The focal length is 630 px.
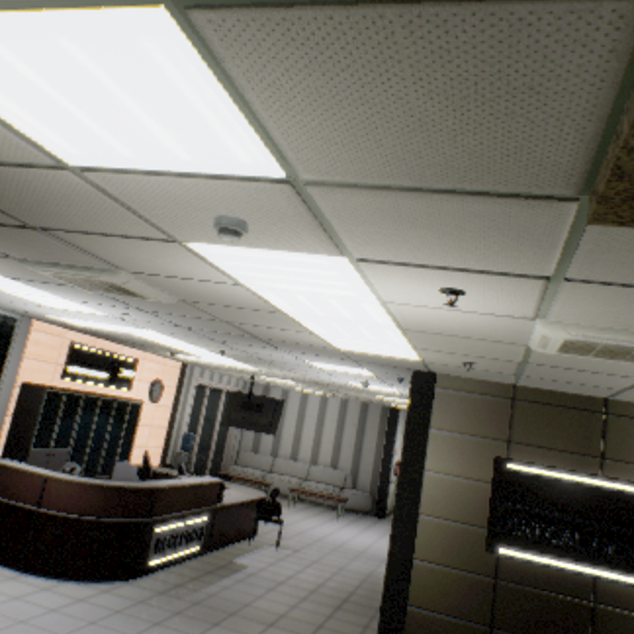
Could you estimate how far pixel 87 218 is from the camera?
10.9 ft

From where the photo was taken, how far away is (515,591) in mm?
7291

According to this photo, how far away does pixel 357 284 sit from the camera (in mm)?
3799

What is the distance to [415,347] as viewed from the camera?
612 centimetres

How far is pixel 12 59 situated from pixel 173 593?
796 cm

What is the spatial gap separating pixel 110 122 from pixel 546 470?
6727mm

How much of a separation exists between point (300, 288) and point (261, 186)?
1849mm

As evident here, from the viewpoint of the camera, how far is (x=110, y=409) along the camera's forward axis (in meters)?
12.6

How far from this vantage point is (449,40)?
4.28 feet

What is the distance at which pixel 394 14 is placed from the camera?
1.25 meters

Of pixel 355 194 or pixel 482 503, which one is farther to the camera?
pixel 482 503

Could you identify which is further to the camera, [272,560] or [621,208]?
[272,560]

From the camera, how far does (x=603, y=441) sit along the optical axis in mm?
7342

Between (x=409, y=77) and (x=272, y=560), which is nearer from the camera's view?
(x=409, y=77)

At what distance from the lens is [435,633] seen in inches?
292

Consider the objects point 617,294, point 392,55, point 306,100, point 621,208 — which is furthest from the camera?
point 617,294

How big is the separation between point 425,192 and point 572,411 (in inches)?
240

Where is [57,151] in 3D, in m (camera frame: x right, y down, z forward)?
(-1.02, -0.66, 2.38)

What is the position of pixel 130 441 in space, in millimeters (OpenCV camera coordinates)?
(-3997, 2573, 13528)

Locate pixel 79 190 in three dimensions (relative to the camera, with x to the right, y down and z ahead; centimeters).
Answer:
(-111, -60, 285)

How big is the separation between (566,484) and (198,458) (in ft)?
43.0

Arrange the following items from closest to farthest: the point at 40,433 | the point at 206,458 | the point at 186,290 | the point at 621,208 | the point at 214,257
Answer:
the point at 621,208 < the point at 214,257 < the point at 186,290 < the point at 40,433 < the point at 206,458

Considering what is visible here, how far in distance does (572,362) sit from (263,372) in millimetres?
9737
